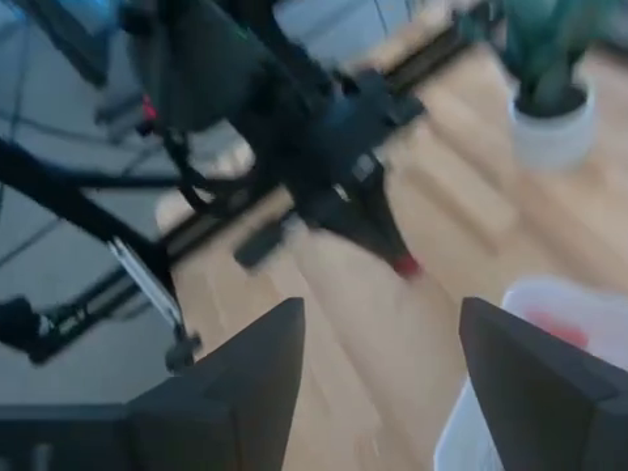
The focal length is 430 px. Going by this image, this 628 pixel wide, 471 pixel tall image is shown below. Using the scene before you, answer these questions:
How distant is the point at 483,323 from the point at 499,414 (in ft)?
0.060

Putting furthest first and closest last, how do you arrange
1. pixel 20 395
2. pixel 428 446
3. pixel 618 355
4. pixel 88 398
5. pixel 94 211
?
pixel 20 395
pixel 88 398
pixel 94 211
pixel 428 446
pixel 618 355

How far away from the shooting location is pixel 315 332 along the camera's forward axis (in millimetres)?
550

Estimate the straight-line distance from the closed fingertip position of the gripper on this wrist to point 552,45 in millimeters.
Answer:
373

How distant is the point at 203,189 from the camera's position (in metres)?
0.681

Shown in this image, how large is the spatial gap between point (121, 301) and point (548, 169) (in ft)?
2.295

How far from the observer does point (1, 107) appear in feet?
13.537

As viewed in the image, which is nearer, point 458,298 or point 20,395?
point 458,298

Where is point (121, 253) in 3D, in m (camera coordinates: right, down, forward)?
(-0.294, 0.027, 0.676)

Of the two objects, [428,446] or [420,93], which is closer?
[428,446]

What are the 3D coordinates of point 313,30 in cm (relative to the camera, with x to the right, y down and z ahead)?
(0.2, -126.1, 262.2)

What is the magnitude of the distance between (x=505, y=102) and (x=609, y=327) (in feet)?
1.207

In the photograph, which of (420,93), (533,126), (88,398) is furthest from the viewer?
(88,398)

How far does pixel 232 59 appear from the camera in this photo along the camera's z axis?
0.773 ft

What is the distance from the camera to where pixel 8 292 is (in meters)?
2.653

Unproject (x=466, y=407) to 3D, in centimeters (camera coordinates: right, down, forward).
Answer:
(13.5, 15.2, 36.3)

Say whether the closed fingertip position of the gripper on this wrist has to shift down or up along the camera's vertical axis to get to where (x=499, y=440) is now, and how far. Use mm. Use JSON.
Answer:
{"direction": "down", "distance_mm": 23}

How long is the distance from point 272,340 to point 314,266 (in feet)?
1.740

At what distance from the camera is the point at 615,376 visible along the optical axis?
2.43 inches

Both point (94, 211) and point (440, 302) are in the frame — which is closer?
point (440, 302)

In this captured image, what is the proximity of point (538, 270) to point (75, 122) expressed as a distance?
3647 mm

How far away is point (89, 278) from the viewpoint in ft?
7.706

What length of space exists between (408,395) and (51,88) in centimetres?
457.1

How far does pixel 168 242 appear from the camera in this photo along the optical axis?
77.1 centimetres

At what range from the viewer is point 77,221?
2.070 feet

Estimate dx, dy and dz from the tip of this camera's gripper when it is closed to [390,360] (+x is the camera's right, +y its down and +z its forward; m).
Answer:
(0.069, 0.125, 0.375)

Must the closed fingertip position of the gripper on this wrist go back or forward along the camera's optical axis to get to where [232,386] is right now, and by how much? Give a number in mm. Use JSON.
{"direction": "back", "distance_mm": 44}
